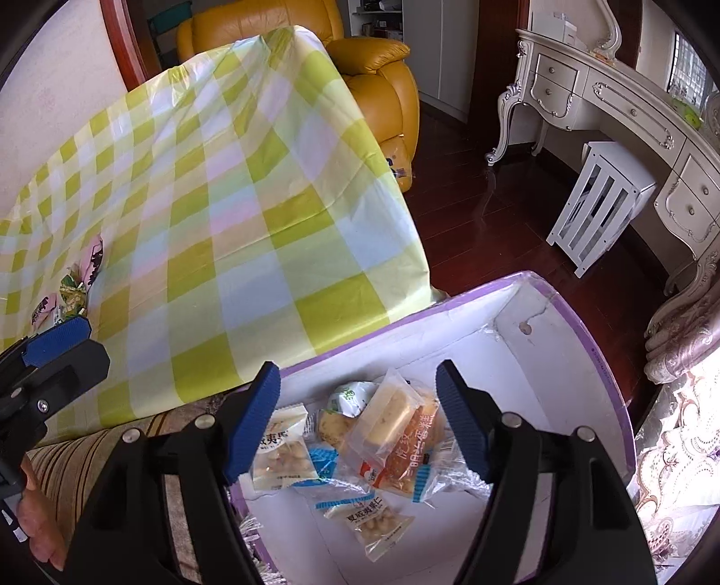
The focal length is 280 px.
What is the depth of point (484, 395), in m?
0.085
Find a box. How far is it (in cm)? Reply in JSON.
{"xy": [585, 351], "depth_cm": 19.1}
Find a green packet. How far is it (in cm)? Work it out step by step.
Position in the image: (349, 396)
Edges: (337, 387), (366, 405)
Span in the image = sqrt((366 - 337)^2 + (405 - 387)^2) = 34 px
Actual span: about 3.1 cm
Distance from the camera = focal length * actual span / span in the image = 280 * 3.1 / 34 = 25.5 cm
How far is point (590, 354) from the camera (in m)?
0.185
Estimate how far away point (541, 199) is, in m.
1.128
